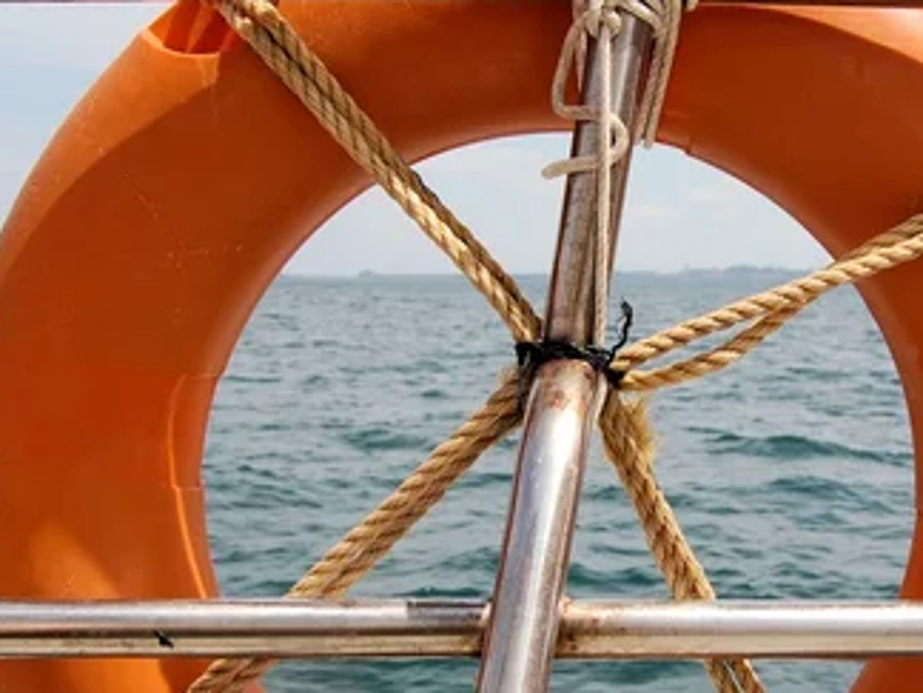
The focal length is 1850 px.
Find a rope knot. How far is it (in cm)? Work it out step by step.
Location: (576, 352)
Edges: (517, 363), (628, 340)
Apparent span = √((628 - 517)² + (363 - 340)²) = 113 px
True span ≈ 6.3 cm
Distance from the camera = focal length · true span / apparent span = 1850 · 6.3 / 113 = 103.1 cm
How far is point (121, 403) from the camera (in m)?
1.167
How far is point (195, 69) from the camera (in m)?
1.122
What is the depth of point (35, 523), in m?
1.160
